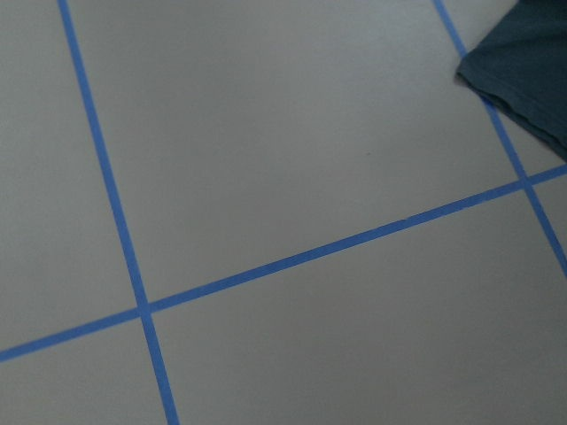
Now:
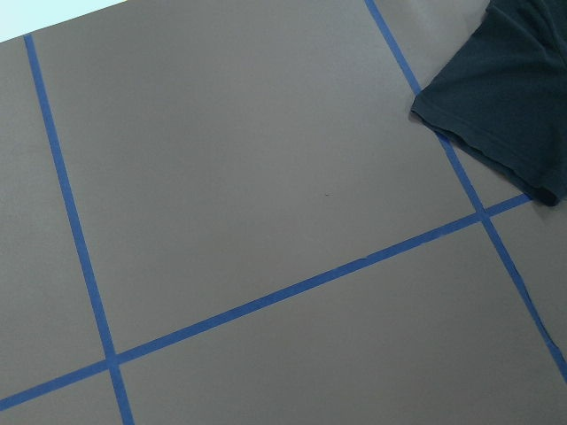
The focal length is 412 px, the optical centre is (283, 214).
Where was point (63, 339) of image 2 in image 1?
[93, 285]
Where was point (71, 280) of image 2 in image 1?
[102, 225]
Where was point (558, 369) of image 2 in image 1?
out of view
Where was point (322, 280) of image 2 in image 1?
[360, 240]
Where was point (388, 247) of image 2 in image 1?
[427, 212]
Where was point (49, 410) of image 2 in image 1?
[77, 355]
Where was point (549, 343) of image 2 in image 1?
out of view
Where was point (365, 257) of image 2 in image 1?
[404, 220]
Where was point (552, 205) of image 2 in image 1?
out of view
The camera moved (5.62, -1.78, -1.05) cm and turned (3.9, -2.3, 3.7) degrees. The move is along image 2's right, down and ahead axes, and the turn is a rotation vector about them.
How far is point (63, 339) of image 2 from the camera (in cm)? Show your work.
Match in image 1: (93, 285)
Lens distortion: small
With the camera's turn undone = (93, 285) rotated by (-3.9, 2.3, -3.7) degrees = (116, 324)
Shift in x = 116 - 63 = 53 px
Pixels from centre = 116 - 283 = -167 px
Depth = (focal length · move right - pixels from centre · move ahead) / shift = (412 · 5.62 - (-167) · (-1.05)) / 53 = (2315.44 - 175.35) / 53 = 2140.09 / 53 = 40.4 cm
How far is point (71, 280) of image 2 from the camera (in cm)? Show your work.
Match in image 1: (102, 225)
Lens distortion: small
With the camera's turn undone = (102, 225) rotated by (-3.9, 2.3, -3.7) degrees = (123, 264)
Shift in x = 123 - 71 = 52 px
Pixels from centre = 123 - 283 = -160 px
Depth = (focal length · move right - pixels from centre · move ahead) / shift = (412 · 5.62 - (-160) · (-1.05)) / 52 = (2315.44 - 168) / 52 = 2147.44 / 52 = 41.3 cm
